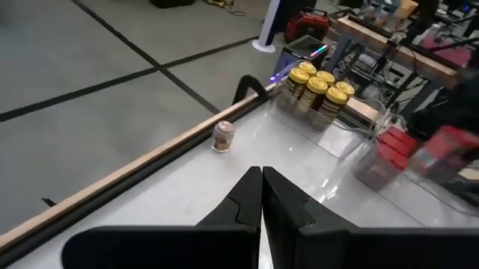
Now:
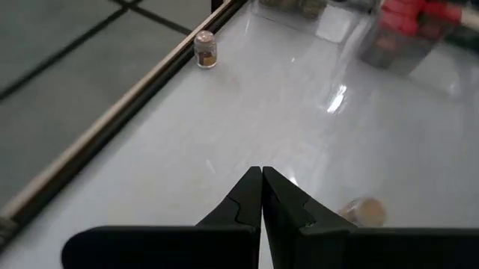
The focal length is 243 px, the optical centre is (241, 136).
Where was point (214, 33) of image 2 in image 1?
[232, 123]
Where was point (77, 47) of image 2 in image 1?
[102, 90]
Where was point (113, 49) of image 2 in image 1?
[133, 100]
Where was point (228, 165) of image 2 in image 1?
hidden
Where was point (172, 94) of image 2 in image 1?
[182, 168]
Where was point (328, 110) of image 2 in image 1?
hidden
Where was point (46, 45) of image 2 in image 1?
[75, 81]
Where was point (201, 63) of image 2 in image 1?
[216, 146]
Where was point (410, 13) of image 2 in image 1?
[402, 151]
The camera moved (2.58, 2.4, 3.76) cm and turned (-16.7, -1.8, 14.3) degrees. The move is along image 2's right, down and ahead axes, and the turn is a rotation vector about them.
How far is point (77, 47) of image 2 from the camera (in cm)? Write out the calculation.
In image 1: (102, 90)
Lens distortion: small
Corrected for the turn = (102, 90) rotated by (16.7, 1.8, -14.3) degrees = (85, 52)
Shift in x = 85 - 77 = 8 px, too small to triangulate
Estimated depth: about 164.5 cm
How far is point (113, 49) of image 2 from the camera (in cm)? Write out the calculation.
In image 1: (133, 100)
Lens distortion: small
Corrected for the turn = (133, 100) rotated by (16.7, 1.8, -14.3) degrees = (120, 54)
Shift in x = 120 - 113 = 7 px, too small to triangulate
Estimated depth: about 165.9 cm
